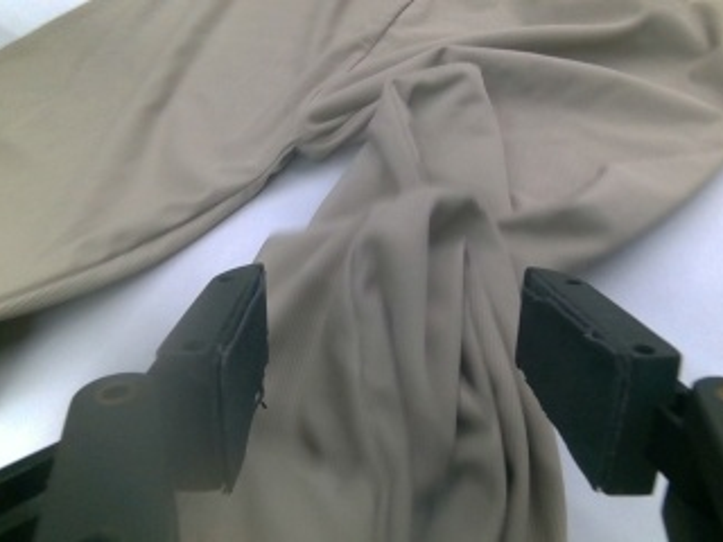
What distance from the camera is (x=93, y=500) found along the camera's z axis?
0.157ft

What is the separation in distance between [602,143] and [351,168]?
107mm

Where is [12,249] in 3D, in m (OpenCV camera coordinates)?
(-0.132, -0.008, 0.181)

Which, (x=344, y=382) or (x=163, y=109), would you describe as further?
(x=163, y=109)

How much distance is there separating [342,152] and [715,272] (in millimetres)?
146

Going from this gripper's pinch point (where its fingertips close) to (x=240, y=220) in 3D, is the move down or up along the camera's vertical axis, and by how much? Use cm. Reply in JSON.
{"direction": "up", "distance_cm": 2.6}

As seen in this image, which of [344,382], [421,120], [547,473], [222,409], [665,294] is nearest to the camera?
[222,409]

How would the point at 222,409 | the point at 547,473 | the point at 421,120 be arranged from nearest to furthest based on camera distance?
the point at 222,409 < the point at 547,473 < the point at 421,120

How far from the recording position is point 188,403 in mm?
65

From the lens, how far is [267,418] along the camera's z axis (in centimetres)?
13.7

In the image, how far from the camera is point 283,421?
0.138m

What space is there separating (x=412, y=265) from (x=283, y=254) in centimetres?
4.7

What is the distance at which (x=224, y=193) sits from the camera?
0.643ft

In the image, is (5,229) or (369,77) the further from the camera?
(369,77)

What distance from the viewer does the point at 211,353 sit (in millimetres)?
67

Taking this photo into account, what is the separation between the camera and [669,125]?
0.708ft

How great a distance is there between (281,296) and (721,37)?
0.248 metres

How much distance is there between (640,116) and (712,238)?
2.60 inches

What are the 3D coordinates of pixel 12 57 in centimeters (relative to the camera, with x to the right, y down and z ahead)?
(-18.0, -11.0, 24.6)

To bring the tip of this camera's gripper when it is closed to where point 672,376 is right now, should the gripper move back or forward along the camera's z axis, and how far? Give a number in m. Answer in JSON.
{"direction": "back", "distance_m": 0.044}

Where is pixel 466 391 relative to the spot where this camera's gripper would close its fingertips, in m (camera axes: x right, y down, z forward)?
(0.023, 0.027, 0.024)

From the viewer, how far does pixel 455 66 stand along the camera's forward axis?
0.220 meters

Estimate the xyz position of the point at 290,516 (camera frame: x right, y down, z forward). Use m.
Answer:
(-0.017, 0.058, 0.115)

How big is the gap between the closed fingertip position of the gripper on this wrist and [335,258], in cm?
5.9

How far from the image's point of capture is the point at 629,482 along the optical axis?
71 millimetres

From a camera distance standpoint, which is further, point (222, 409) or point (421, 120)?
point (421, 120)

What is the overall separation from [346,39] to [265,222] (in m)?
0.118
